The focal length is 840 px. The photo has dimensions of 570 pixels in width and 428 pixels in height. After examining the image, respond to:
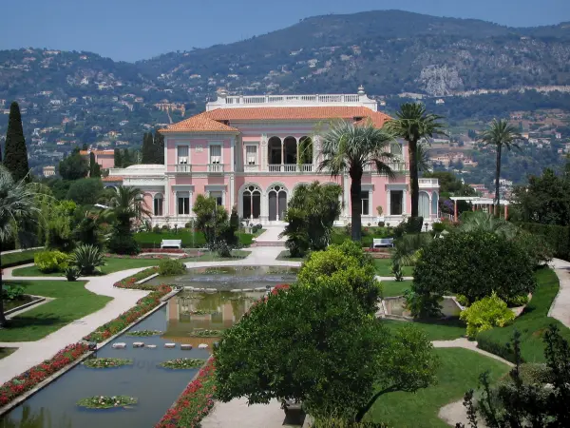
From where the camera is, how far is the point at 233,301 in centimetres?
2983

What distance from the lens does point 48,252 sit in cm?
3734

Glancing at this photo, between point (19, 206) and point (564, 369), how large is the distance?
1782cm

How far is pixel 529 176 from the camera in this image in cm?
4731

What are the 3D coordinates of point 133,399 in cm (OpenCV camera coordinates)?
(-303, 371, 1686)

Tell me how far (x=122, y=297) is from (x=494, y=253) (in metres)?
13.3

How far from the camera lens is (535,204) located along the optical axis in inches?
1695

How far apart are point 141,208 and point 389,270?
16.8 metres

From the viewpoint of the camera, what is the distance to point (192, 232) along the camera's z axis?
52.0 metres

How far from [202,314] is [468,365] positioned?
422 inches

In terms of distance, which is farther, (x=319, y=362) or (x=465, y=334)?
(x=465, y=334)

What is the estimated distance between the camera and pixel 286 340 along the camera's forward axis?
540 inches

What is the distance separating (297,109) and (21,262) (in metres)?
27.8

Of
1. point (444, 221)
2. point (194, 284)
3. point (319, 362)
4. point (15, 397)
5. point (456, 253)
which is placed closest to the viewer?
point (319, 362)

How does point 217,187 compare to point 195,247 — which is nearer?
point 195,247

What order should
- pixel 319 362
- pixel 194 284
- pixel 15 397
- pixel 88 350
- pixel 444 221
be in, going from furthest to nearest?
1. pixel 444 221
2. pixel 194 284
3. pixel 88 350
4. pixel 15 397
5. pixel 319 362

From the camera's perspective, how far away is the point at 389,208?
58.5 m

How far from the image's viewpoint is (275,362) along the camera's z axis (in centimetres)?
1358

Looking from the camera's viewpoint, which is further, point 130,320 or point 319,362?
point 130,320

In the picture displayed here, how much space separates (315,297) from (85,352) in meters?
8.30

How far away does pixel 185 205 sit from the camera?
59.6m

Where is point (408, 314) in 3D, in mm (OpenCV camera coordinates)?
(3833, 3122, 26266)

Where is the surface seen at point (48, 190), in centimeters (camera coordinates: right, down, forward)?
(-1046, -103, 3734)
